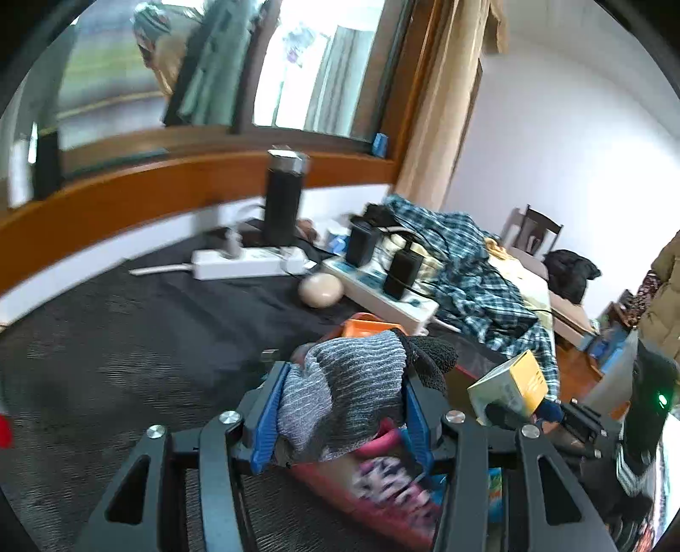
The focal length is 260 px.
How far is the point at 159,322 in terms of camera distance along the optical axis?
0.276 m

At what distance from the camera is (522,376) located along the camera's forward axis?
0.162 meters

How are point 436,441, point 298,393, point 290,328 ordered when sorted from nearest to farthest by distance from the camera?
point 436,441
point 298,393
point 290,328

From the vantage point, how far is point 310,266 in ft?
1.506

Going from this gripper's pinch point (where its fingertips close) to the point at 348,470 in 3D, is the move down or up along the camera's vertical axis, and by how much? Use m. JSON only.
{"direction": "down", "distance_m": 0.111}

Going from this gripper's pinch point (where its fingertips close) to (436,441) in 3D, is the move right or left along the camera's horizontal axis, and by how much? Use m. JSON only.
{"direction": "right", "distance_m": 0.029}

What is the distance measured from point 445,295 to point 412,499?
1.306ft

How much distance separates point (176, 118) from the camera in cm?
48.1

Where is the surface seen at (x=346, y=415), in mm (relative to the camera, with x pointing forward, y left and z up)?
(104, -1, -50)

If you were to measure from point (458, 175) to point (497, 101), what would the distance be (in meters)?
0.917

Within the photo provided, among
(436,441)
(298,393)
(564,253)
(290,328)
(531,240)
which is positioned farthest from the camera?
(531,240)

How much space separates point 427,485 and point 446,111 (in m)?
1.313

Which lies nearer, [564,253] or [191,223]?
[191,223]

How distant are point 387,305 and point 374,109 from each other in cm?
105.1

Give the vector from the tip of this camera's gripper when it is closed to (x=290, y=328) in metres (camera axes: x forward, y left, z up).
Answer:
(0.201, 0.068, -0.004)

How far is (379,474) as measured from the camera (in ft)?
0.525

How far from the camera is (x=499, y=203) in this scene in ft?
6.686

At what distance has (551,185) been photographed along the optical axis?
1.658 m

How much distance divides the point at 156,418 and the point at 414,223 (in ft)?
2.431

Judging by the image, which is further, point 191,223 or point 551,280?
point 551,280

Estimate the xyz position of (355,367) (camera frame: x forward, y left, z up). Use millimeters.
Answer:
(106, -5, -29)

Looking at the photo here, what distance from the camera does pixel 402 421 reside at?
0.341 ft

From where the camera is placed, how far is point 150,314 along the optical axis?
280 millimetres

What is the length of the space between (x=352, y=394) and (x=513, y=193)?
260.2 centimetres

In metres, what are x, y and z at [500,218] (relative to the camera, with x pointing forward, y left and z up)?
(2.087, -1.489, 0.762)

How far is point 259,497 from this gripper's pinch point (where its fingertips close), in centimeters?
14.8

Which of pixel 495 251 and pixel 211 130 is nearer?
pixel 211 130
